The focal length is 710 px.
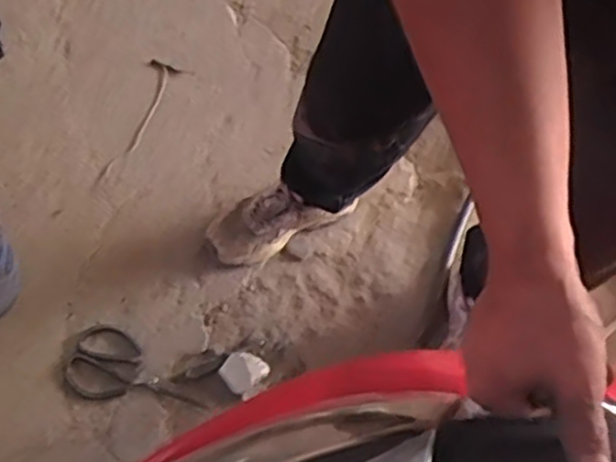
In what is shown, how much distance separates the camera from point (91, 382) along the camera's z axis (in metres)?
1.044

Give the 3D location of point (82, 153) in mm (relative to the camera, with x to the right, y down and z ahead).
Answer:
(-409, -141, 1239)

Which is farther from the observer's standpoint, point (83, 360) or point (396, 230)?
point (396, 230)

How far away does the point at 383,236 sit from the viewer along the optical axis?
1.295 m

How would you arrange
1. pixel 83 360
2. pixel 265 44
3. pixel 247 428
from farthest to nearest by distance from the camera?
pixel 265 44, pixel 83 360, pixel 247 428

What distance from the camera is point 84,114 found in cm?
128.0

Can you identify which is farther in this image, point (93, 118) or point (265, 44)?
point (265, 44)

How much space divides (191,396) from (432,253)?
0.505 meters

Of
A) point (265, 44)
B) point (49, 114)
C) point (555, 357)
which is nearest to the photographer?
point (555, 357)

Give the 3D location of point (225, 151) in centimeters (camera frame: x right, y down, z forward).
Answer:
(-15.5, -14.7, 129.9)

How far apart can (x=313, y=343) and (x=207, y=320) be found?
7.01 inches

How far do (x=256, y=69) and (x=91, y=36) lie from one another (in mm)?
339

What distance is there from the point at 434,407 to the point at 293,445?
10.3 centimetres

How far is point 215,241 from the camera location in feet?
3.719

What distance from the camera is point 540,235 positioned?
1.288 ft

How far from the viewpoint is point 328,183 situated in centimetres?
100.8

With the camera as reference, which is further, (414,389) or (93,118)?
(93,118)

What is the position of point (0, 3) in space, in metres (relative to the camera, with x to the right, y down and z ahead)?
(-0.597, -0.445, 1.314)

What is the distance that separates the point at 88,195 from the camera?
120.8 centimetres

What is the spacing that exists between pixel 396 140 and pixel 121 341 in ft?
1.730

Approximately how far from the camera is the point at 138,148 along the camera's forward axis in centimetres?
127.0

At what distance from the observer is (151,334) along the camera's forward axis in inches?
43.42

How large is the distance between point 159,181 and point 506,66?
3.099ft
